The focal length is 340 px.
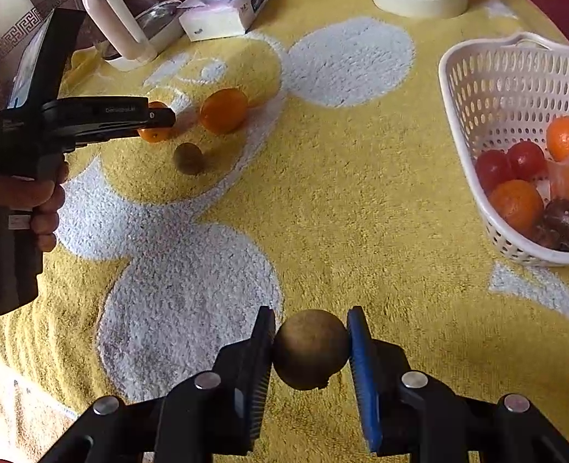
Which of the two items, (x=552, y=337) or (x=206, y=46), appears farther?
(x=206, y=46)

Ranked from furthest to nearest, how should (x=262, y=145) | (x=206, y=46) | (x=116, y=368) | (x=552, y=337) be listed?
(x=206, y=46) → (x=262, y=145) → (x=116, y=368) → (x=552, y=337)

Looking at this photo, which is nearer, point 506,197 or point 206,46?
point 506,197

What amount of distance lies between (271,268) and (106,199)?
0.198 metres

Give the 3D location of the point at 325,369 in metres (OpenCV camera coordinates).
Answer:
(0.012, 0.043, 0.099)

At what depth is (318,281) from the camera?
0.679 ft

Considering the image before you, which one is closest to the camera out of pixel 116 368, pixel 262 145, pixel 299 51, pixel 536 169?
pixel 536 169

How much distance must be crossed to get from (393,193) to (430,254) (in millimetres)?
51

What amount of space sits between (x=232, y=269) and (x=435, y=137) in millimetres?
179

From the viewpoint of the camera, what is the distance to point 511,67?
18.1cm

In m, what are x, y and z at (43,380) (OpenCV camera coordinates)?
(-0.219, 0.131, 0.224)

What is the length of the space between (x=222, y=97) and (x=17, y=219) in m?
0.193

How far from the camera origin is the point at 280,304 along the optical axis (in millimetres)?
207

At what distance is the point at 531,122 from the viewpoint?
0.202 m

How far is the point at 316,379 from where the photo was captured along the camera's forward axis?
0.328 feet

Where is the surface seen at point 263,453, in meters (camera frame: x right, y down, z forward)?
(-0.014, 0.125, 0.161)

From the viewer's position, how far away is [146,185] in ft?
0.966

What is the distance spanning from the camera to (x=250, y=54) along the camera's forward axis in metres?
0.341

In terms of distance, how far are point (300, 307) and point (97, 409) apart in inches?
5.86

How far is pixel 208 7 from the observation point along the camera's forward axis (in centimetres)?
35.5

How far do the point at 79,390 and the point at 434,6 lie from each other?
20.15 inches

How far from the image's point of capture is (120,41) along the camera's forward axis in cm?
34.0
